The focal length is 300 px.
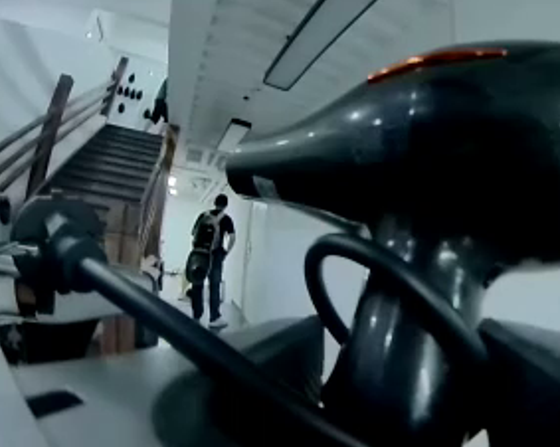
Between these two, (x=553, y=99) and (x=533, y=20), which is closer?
(x=553, y=99)

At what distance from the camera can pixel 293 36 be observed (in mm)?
1435

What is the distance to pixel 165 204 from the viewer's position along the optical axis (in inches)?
139.41

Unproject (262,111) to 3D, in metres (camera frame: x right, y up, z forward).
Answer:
(-0.245, 1.214, 3.289)

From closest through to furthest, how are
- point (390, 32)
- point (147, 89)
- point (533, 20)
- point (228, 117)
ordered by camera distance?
1. point (533, 20)
2. point (390, 32)
3. point (228, 117)
4. point (147, 89)

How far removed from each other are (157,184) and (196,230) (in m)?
1.01

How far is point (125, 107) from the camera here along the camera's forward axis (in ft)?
19.73

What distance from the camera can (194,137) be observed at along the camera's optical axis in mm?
4404

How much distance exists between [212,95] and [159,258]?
1.77 metres

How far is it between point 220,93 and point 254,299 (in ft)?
8.15

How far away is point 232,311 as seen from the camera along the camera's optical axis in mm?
4909

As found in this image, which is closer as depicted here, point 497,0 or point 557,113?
point 557,113

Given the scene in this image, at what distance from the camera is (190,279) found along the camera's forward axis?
12.621 ft

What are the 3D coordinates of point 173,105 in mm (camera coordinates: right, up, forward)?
(-1123, 1117, 3001)

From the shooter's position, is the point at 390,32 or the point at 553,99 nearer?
the point at 553,99

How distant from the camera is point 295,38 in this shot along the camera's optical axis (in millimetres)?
1429

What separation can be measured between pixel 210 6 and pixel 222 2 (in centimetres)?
8.6

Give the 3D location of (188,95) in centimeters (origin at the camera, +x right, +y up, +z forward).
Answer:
(-96.9, 121.8, 297.4)

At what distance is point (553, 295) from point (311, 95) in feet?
8.47

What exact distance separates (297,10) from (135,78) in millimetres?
5599

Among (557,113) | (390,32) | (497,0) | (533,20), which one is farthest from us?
(390,32)

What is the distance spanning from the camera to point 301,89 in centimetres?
264.6

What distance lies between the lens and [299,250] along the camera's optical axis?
2718 mm
